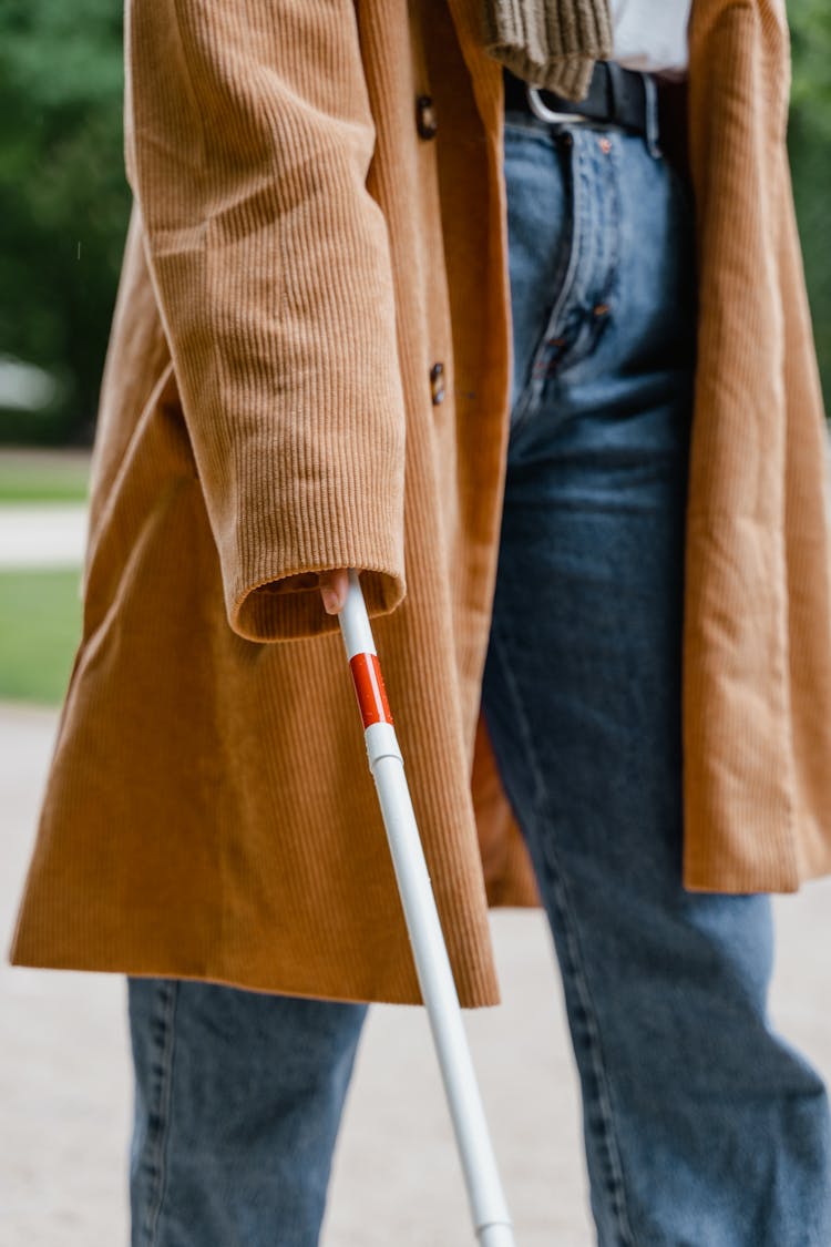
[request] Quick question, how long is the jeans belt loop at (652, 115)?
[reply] Roughly 0.06m
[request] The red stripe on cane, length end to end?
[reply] Roughly 0.04m
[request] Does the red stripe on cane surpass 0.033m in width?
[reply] No
